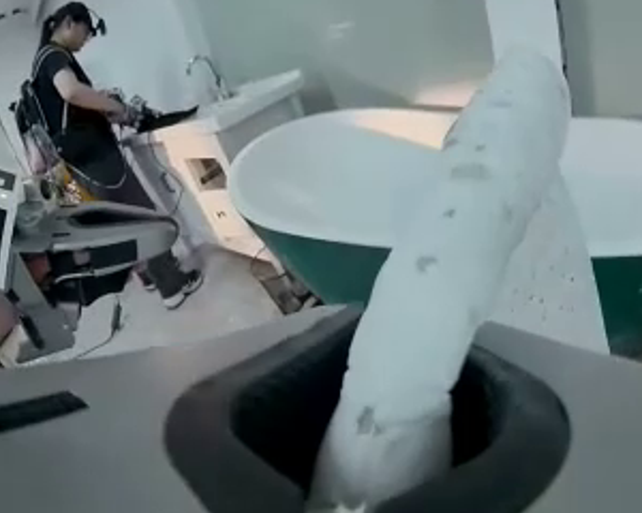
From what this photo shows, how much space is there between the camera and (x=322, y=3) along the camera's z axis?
1.039 meters

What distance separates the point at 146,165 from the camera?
155.0 centimetres

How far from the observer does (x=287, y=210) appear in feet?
2.934

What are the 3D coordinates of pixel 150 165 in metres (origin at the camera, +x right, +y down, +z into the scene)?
(-0.857, -0.400, 1.529)

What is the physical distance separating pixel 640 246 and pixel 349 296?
1.865 ft

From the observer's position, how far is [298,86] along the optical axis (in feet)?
4.068

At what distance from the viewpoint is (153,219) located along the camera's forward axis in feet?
1.026

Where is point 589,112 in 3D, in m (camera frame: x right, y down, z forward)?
(0.906, -0.430, 0.781)

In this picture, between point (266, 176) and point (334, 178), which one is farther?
point (334, 178)

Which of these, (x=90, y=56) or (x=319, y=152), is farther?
(x=90, y=56)

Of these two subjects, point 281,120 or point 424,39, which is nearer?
point 424,39

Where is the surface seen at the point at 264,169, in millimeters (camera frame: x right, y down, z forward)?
(-173, -248, 947)

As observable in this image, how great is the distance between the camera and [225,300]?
156.2cm

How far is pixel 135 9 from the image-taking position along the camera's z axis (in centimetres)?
152.7

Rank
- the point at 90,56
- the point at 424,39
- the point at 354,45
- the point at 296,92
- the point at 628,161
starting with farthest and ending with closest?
the point at 90,56
the point at 296,92
the point at 354,45
the point at 424,39
the point at 628,161

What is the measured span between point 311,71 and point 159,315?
139.0 cm

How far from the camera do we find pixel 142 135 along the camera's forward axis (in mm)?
1347

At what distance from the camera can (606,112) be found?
745 mm

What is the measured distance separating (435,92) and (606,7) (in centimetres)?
68.2

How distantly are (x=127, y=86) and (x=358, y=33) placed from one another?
2.019 meters

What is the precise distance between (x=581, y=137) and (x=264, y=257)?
1.259 m

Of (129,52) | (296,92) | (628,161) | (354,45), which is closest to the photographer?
(628,161)

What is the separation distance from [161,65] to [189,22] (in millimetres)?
401
